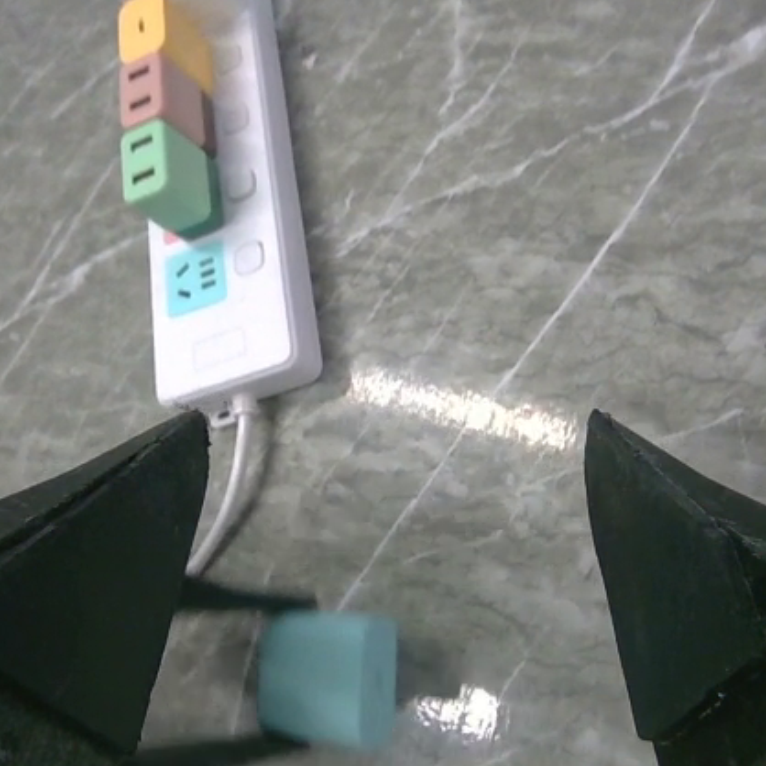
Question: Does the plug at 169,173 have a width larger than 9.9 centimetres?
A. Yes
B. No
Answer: B

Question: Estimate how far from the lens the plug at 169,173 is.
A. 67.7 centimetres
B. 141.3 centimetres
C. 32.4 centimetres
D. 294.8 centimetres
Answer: C

